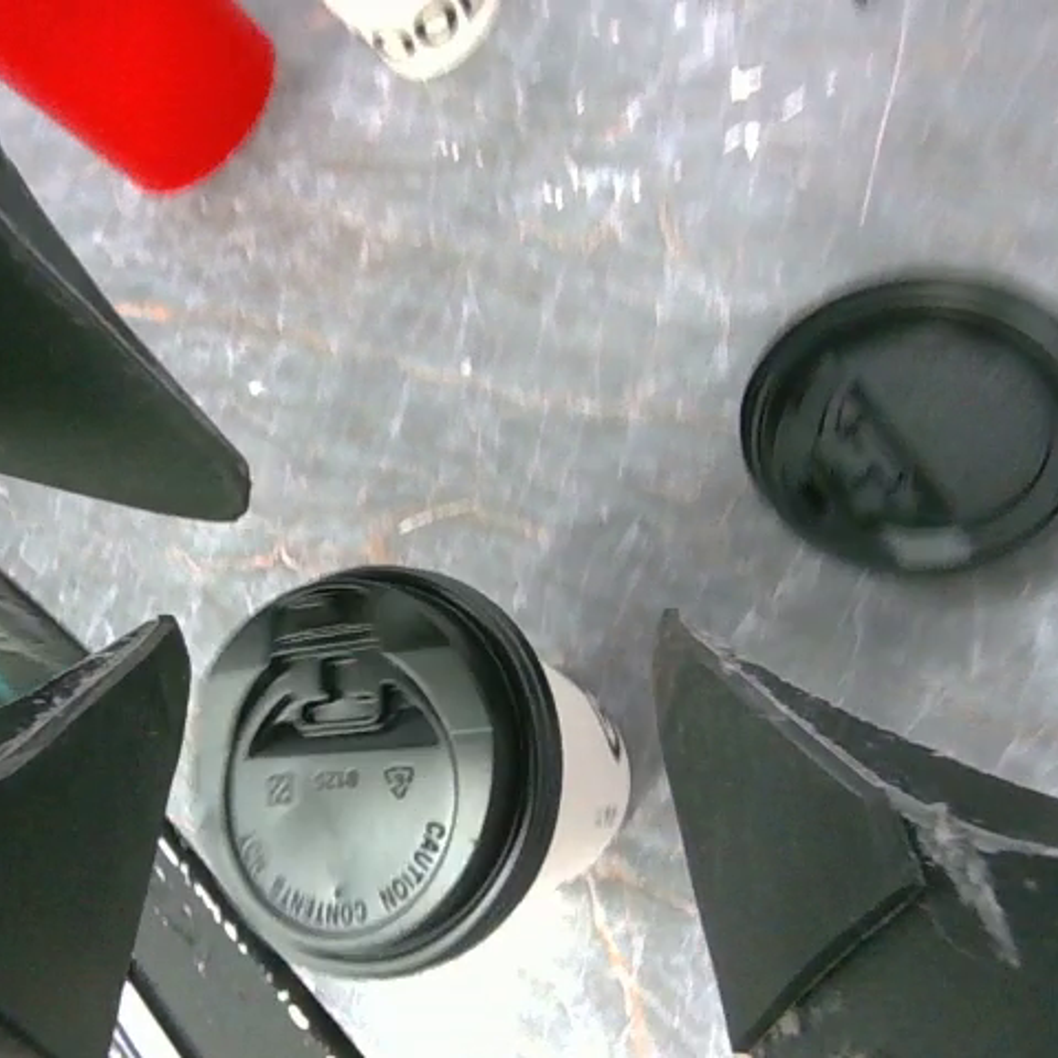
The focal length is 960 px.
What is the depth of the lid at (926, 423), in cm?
28.0
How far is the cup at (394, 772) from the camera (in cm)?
21.2
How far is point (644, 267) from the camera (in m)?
0.340
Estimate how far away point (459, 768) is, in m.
0.189
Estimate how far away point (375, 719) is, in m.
0.200
